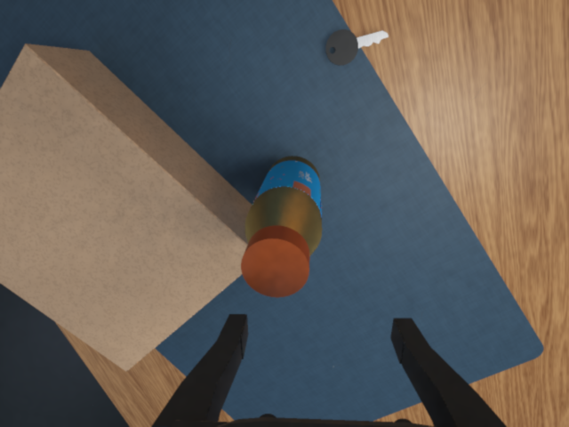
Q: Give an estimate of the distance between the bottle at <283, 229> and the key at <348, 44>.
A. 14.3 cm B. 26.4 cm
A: A. 14.3 cm
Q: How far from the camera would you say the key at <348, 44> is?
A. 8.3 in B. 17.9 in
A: A. 8.3 in
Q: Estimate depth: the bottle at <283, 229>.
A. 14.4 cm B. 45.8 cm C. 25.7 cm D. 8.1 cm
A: A. 14.4 cm
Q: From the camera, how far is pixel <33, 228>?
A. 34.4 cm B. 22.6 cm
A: B. 22.6 cm
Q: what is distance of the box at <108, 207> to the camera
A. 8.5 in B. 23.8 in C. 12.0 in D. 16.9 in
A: A. 8.5 in
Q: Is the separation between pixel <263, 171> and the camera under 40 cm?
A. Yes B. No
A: A. Yes
